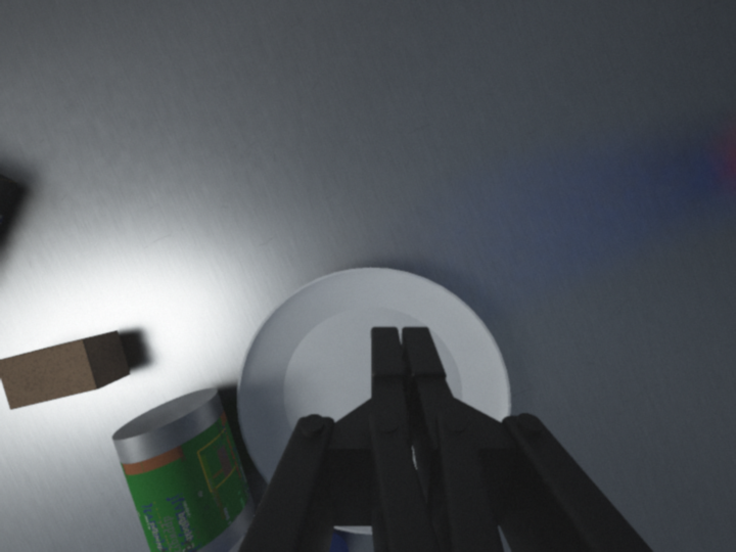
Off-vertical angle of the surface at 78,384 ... 90°
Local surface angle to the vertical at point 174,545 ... 84°
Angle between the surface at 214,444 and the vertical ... 15°
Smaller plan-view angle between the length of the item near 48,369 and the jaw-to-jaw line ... 13°
